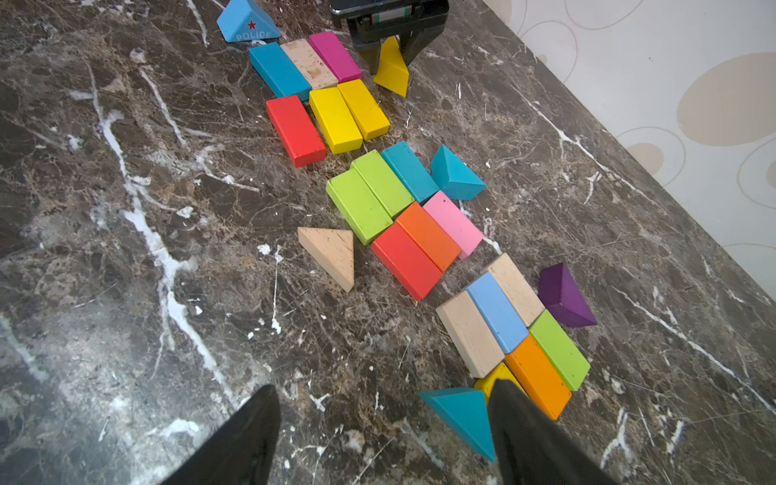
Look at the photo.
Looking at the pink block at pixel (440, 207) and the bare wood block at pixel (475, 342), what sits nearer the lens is the bare wood block.
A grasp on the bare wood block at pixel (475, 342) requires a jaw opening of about 3.2 centimetres.
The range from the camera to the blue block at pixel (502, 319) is 23.5 centimetres.
